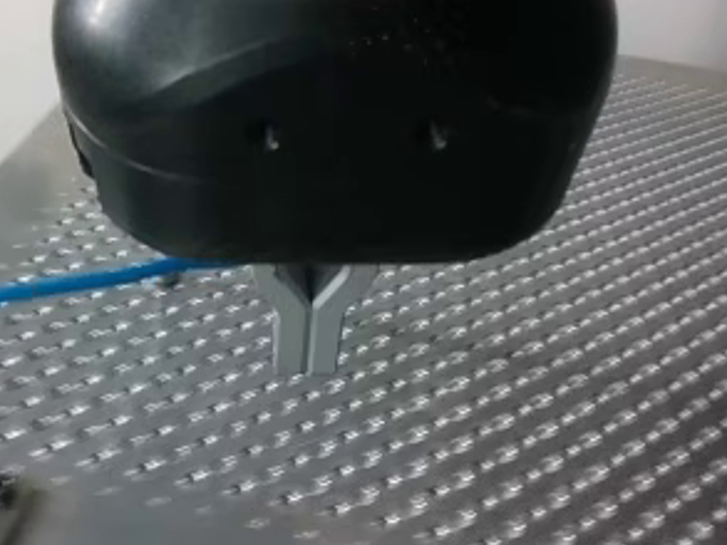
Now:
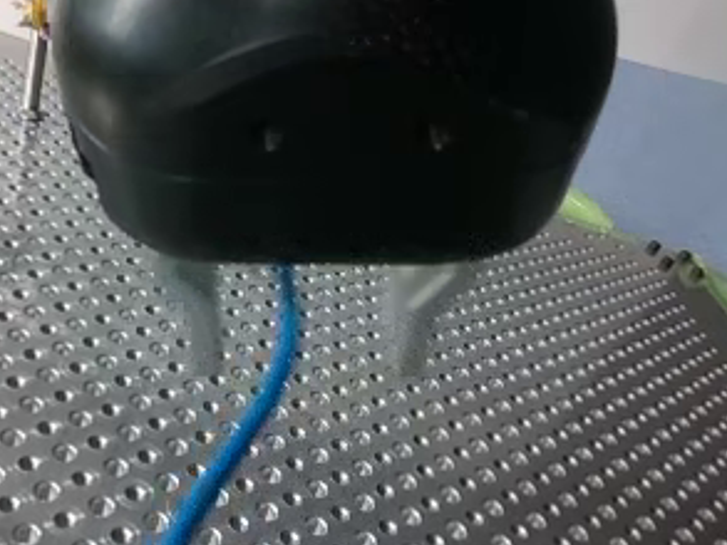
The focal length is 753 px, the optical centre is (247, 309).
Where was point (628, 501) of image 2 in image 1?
out of view
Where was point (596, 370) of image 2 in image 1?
out of view
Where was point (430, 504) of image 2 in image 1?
out of view
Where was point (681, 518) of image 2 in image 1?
out of view
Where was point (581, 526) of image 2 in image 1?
out of view
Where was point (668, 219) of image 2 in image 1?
out of view
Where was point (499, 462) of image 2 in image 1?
out of view
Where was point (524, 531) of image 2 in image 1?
out of view
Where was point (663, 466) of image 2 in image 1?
out of view
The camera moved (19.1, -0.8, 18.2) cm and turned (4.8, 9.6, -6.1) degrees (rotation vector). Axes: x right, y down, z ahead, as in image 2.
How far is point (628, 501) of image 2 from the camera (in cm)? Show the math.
In image 1: out of view, so can't triangulate
Estimated depth ≈ 36.5 cm
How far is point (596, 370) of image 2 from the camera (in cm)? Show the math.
In image 1: out of view, so can't triangulate
Estimated depth ≈ 46.8 cm
